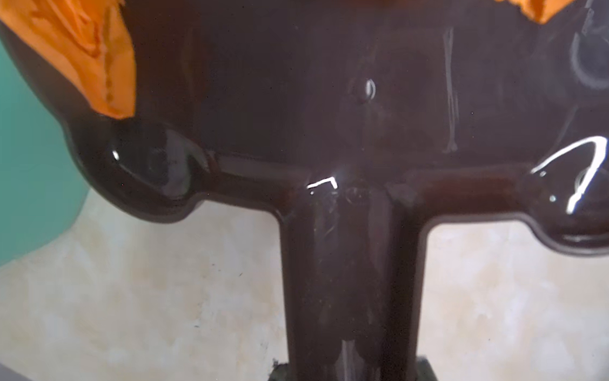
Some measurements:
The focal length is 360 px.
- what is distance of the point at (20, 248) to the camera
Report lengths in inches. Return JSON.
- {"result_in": 10.8}
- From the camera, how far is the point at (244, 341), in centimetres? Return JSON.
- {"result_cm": 28.6}
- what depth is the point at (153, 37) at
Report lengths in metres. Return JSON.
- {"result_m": 0.083}
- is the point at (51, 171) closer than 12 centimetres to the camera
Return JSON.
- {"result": false}
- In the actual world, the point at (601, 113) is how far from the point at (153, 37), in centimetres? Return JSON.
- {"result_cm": 9.7}
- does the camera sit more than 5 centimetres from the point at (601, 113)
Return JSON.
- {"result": true}
